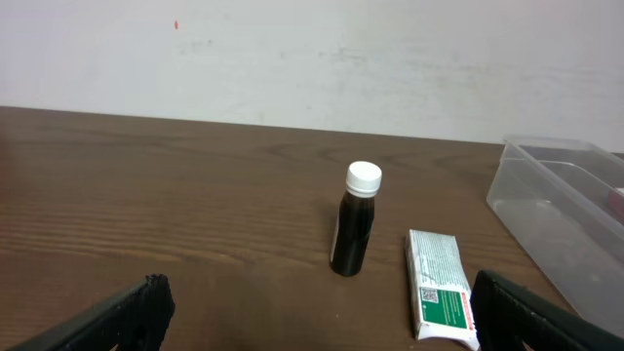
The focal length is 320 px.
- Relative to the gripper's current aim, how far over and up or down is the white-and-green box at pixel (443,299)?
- 4 inches right and 5 inches down
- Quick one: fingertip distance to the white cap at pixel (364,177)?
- 7 inches
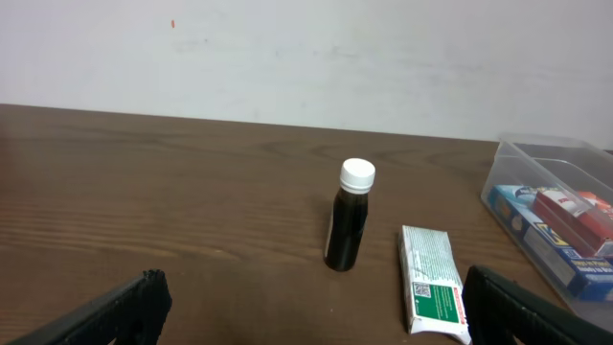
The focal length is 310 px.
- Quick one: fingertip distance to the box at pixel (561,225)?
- 13 inches
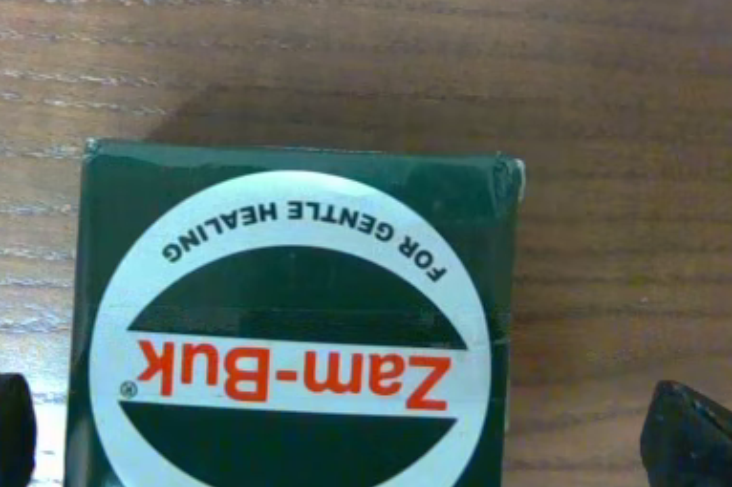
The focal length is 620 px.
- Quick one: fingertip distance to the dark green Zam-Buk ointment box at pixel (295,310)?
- 1 inch
